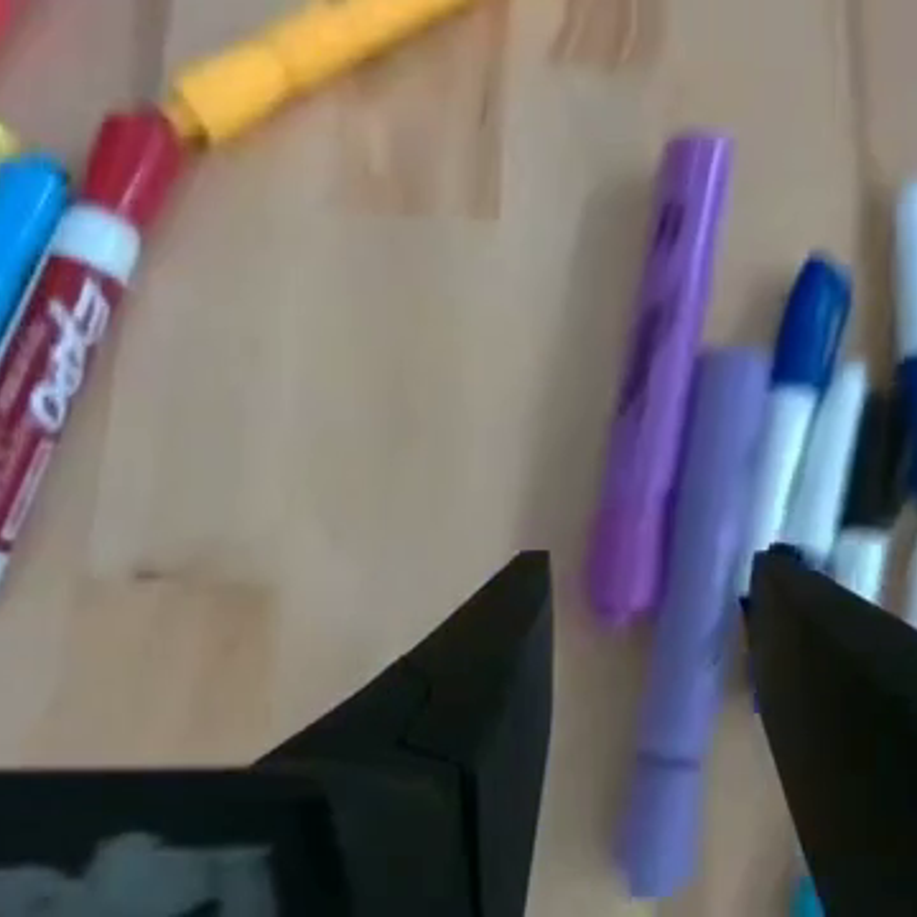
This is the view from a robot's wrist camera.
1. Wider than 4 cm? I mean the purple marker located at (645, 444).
No.
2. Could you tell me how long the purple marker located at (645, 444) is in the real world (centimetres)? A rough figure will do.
About 12 cm.
